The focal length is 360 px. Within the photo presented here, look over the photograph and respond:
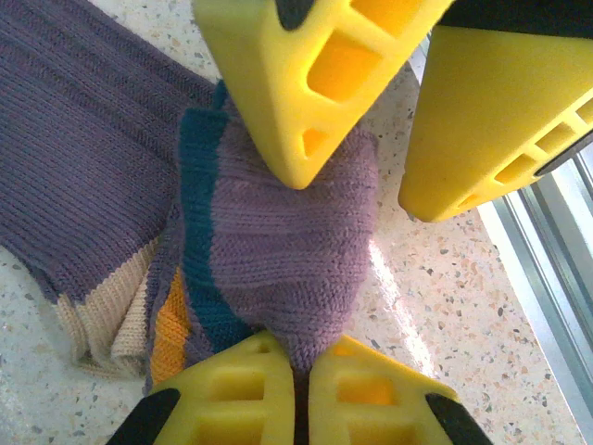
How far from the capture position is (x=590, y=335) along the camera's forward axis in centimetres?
17.3

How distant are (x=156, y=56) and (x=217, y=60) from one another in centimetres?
7.1

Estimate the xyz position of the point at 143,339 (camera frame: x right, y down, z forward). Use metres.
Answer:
(-0.045, 0.035, 0.105)

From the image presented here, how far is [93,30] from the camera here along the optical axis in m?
0.122

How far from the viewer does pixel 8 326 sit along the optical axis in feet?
0.353

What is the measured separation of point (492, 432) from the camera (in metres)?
0.137

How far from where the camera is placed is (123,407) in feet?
0.364

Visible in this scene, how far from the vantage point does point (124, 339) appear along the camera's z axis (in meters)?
0.104

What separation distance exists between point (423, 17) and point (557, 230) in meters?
0.159

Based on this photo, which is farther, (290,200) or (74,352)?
(74,352)

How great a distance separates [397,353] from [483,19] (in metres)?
0.111

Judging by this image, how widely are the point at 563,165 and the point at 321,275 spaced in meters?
0.150

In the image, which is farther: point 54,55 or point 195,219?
point 54,55

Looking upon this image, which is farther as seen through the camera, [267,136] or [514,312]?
[514,312]

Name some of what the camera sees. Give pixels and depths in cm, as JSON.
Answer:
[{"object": "bunched purple knit socks", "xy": [278, 241], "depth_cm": 8.1}]

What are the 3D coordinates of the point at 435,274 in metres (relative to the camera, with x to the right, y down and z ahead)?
(0.055, 0.021, 0.141)

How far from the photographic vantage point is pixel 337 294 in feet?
0.253

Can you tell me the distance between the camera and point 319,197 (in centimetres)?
8.1
